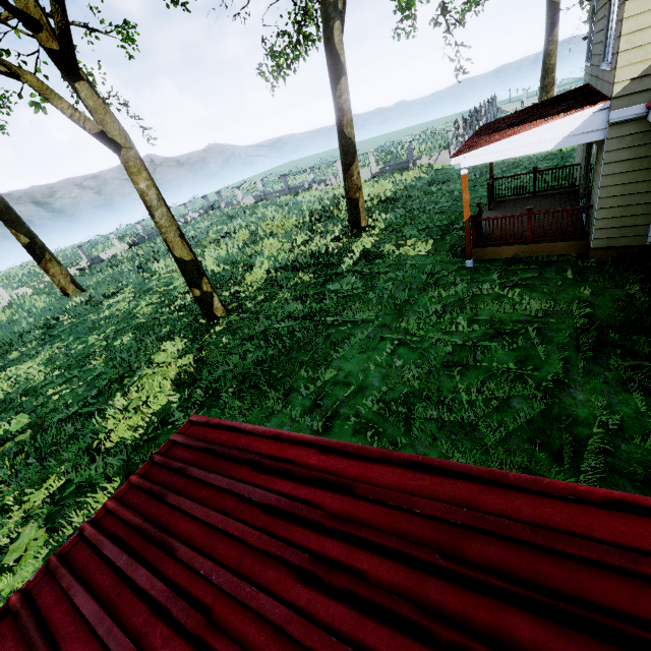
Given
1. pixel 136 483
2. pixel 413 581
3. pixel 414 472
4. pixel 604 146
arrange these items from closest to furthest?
pixel 413 581
pixel 414 472
pixel 136 483
pixel 604 146

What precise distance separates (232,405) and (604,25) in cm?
1271

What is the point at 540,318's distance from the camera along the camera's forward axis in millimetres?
7117

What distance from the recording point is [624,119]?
22.0 feet

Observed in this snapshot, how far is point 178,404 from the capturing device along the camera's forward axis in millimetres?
8164

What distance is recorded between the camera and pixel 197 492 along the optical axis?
5.72 feet

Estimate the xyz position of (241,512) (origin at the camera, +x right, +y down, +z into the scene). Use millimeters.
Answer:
(-392, 872, 1521)

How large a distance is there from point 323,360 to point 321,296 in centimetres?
364

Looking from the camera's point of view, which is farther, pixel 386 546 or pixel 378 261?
pixel 378 261

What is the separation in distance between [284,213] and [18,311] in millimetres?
18176

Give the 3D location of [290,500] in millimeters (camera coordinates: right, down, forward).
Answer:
(-156, 778, 1442)

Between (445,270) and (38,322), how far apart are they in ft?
69.3

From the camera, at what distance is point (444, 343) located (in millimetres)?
7328

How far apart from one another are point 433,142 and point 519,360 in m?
33.8

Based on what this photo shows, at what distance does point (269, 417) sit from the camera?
6.85m

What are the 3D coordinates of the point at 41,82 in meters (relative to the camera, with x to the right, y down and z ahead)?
(-7.53, -6.42, 8.62)

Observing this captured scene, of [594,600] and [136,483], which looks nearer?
[594,600]

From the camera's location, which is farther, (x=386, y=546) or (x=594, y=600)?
(x=386, y=546)

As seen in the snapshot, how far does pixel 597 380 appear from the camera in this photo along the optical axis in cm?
537

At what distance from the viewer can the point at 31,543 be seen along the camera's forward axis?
19.1 feet

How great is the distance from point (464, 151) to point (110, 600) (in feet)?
33.6

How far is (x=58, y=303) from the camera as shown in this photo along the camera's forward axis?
1938 cm

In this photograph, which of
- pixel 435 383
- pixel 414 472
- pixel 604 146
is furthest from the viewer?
pixel 604 146
